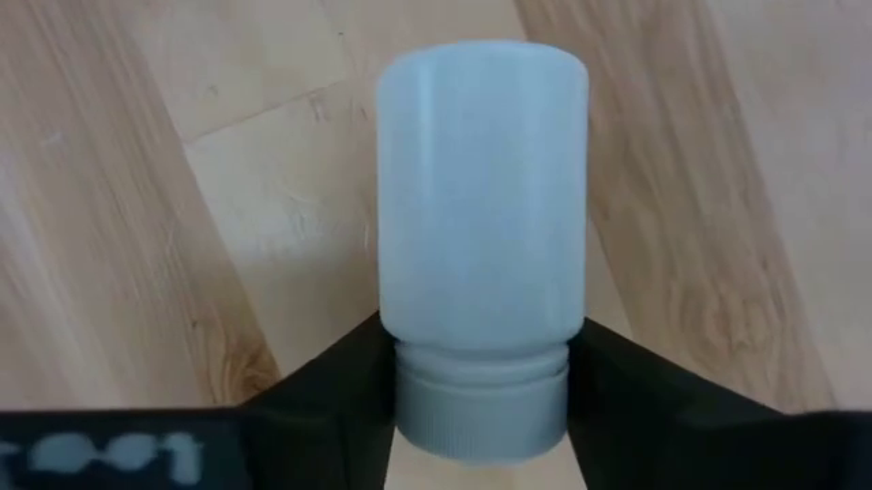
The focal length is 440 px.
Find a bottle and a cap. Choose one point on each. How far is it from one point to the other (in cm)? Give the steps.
Bottle: pixel (483, 100), depth ≈ 6.9 cm
Cap: pixel (480, 402), depth ≈ 7.4 cm
Offset across the image ≈ 4.9 cm
Depth offset = 7.4 − 6.9 = 0.5 cm
Distance = √(offset across the image² + depth offset²) = √(4.9² + 0.5²) = 4.9 cm
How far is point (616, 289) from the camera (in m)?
0.112
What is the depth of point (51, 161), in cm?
9.9
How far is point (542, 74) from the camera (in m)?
0.070
